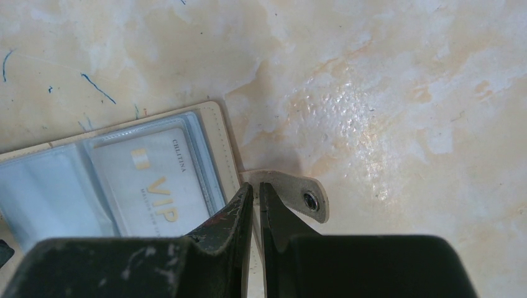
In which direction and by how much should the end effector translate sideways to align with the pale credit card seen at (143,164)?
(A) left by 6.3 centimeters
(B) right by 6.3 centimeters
A
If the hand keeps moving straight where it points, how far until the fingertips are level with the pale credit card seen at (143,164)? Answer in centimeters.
1.0 centimeters
